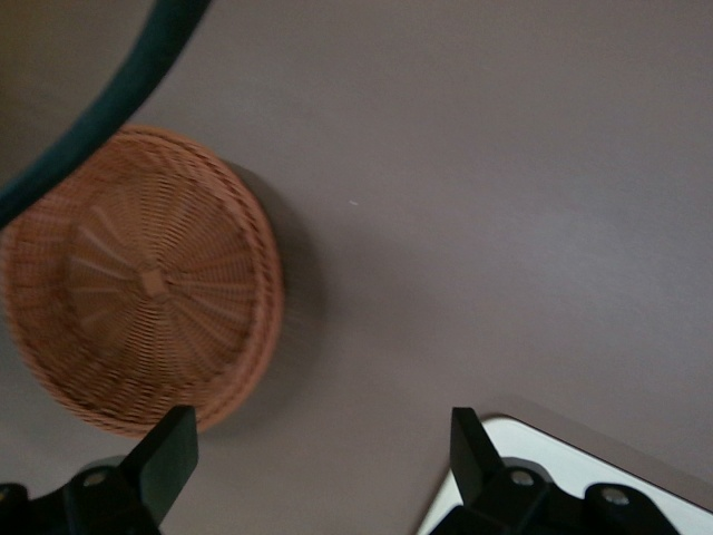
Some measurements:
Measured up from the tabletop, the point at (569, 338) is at 0 cm.
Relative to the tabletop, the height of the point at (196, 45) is 0 cm.
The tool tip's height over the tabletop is 25 cm.
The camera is 40 cm above the tabletop.
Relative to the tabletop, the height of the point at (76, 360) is 3 cm.
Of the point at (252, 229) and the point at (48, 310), the point at (252, 229) is higher.
